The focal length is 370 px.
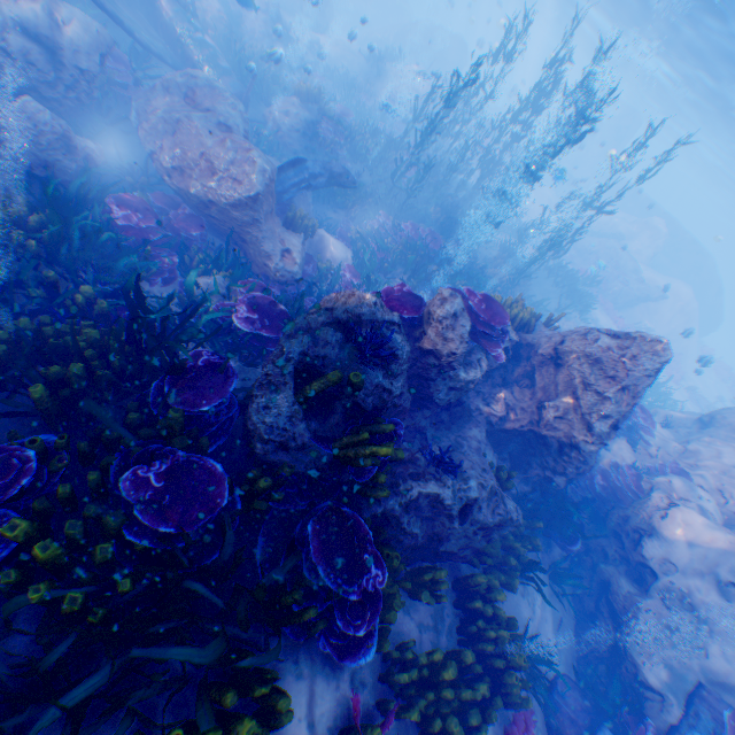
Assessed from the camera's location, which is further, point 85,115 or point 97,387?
point 85,115

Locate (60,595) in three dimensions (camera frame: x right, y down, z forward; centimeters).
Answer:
(-229, 170, 274)

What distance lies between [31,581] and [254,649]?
6.56ft

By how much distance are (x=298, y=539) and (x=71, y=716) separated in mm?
2081

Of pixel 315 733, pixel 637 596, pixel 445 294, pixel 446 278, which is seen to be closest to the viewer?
pixel 315 733

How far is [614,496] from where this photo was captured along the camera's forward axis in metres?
10.4

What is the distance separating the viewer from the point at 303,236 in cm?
1056

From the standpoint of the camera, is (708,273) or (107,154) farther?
(708,273)

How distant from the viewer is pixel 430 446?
5516 millimetres

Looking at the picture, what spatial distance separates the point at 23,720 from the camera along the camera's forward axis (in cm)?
247

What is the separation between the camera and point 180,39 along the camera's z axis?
1305 centimetres

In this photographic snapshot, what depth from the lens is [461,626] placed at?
5.88 metres

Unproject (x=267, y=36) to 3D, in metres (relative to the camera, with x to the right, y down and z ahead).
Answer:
(-5.45, -17.97, 19.94)

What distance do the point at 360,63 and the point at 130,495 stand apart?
3084cm

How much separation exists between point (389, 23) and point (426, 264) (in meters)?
44.4

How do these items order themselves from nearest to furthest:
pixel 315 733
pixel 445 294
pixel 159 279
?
1. pixel 315 733
2. pixel 445 294
3. pixel 159 279

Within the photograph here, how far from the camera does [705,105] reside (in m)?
27.8

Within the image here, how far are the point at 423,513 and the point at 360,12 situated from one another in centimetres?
5168

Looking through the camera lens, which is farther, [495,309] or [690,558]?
[690,558]

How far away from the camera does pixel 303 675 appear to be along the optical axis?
381 cm

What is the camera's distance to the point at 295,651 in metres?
3.83

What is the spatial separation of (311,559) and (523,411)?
6252 mm

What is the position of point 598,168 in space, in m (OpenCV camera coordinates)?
(25.03, -21.55, 39.75)
